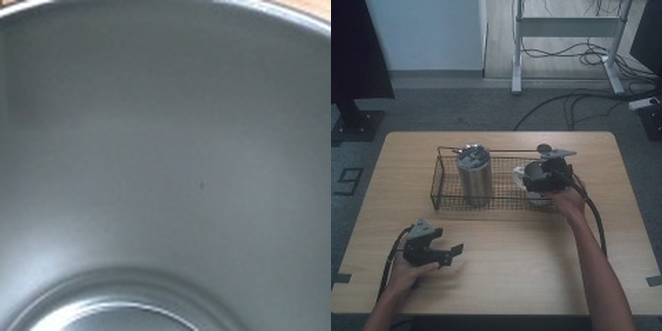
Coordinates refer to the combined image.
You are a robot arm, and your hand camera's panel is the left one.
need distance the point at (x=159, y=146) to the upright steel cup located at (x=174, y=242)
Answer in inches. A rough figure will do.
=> 1 inch
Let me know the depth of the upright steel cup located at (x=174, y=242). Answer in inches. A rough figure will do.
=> 5 inches
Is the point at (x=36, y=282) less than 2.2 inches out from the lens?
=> No
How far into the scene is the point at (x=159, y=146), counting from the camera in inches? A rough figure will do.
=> 4 inches
